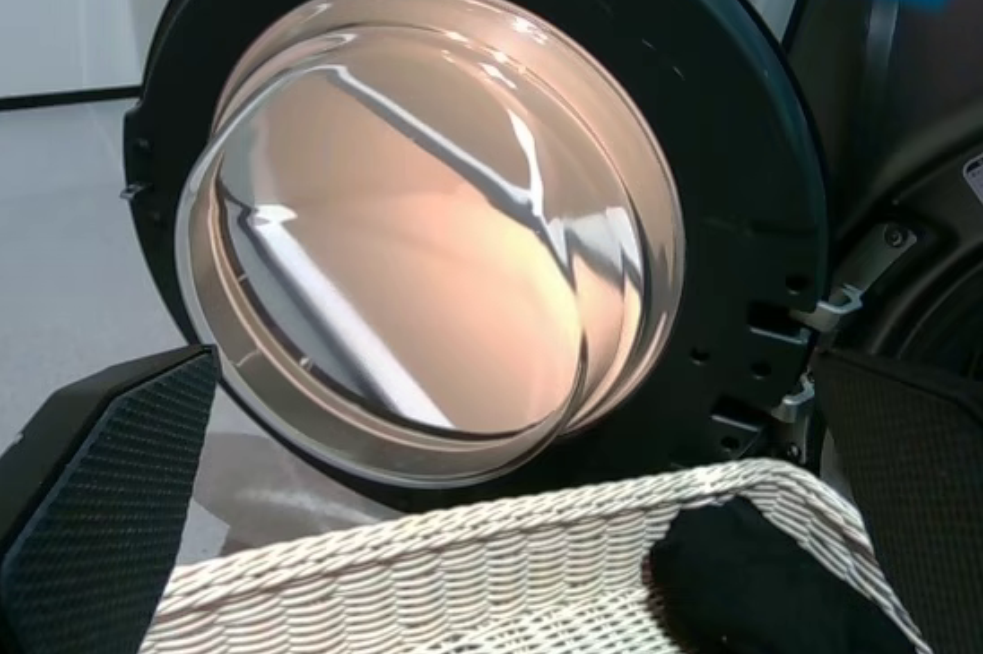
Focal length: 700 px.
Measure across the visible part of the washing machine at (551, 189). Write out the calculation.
Physical span ≈ 46.7 cm
Endpoints: (126, 189), (973, 189)
Span in pixels = 973 − 126 = 847 px
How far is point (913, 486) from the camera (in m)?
0.08
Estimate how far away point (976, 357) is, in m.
0.33
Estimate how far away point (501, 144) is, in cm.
32.2
